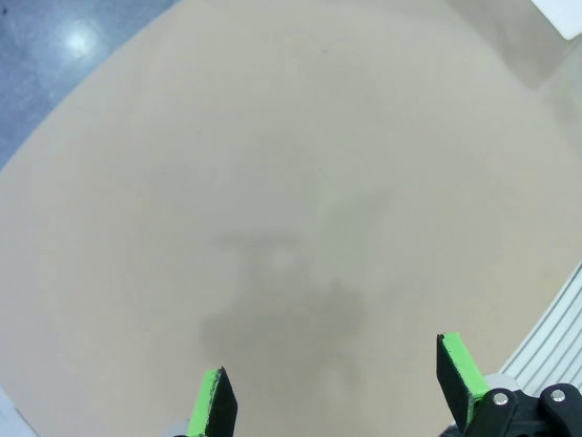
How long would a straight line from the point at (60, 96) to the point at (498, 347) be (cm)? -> ~166.1 cm
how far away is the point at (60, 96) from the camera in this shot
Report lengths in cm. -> ~132.6 cm
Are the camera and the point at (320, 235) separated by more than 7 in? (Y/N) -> Y
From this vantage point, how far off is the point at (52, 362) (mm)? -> ~366 mm
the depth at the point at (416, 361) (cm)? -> ~38.7 cm
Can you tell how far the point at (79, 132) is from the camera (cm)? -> ~39.4 cm
